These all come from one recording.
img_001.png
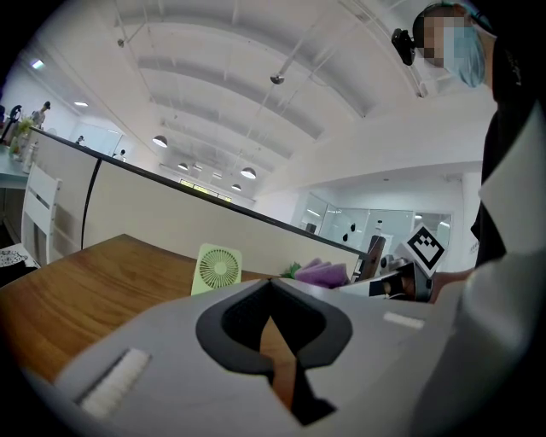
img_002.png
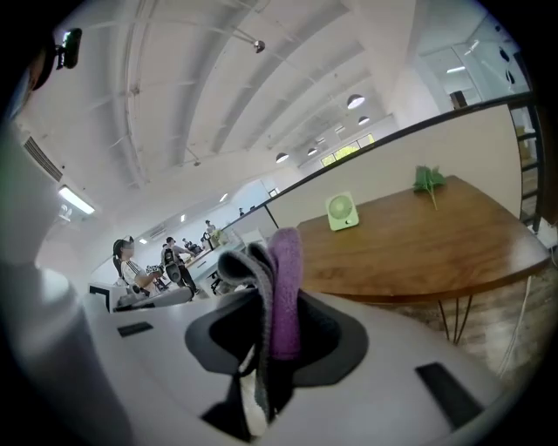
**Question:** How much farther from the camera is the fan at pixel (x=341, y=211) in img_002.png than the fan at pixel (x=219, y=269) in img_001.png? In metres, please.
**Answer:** 0.23

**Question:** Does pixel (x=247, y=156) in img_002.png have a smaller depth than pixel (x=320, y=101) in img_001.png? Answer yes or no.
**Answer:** No

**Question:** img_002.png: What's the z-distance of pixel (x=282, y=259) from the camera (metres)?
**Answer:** 0.10

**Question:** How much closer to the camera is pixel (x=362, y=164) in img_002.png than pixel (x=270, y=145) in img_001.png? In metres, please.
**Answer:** 3.55

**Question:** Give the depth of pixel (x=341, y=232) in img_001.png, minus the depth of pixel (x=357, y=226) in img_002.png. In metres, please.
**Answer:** 3.55

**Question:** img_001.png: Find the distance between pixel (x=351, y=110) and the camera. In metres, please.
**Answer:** 1.97

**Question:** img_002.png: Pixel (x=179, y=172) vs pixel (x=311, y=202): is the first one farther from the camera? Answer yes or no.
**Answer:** Yes

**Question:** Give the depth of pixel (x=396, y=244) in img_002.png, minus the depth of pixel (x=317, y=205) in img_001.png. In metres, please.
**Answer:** -4.01

